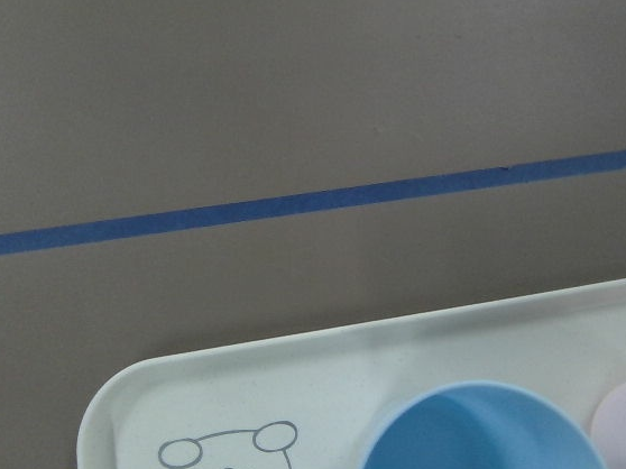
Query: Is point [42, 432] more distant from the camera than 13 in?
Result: No.
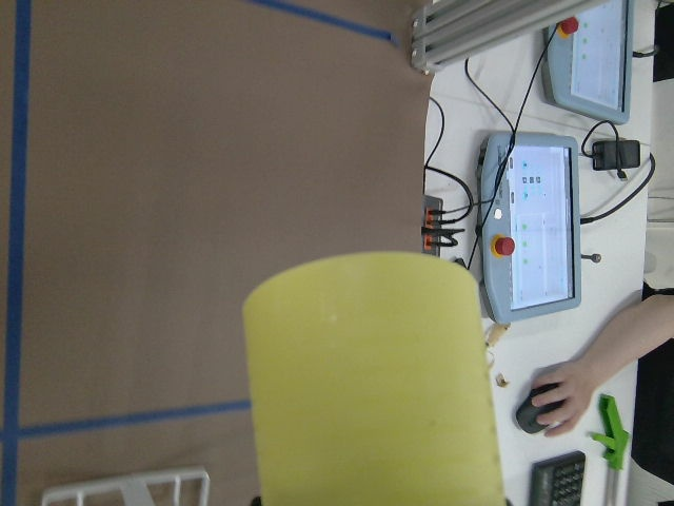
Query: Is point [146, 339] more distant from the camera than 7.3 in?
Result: Yes.
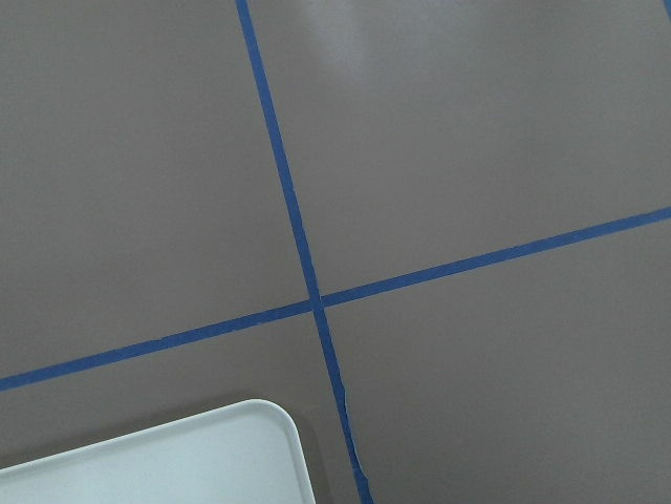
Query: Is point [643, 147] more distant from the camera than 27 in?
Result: No.
